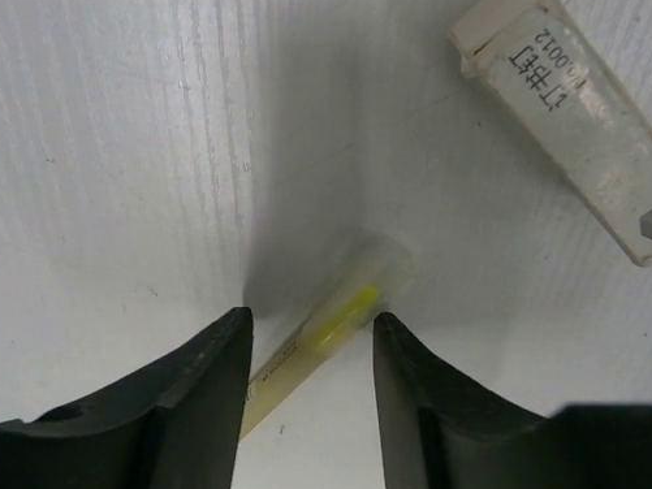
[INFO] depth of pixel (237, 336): 4.9 in.
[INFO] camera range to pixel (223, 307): 6.1 in.
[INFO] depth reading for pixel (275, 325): 6.1 in.
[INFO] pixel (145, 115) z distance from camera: 4.9 in.
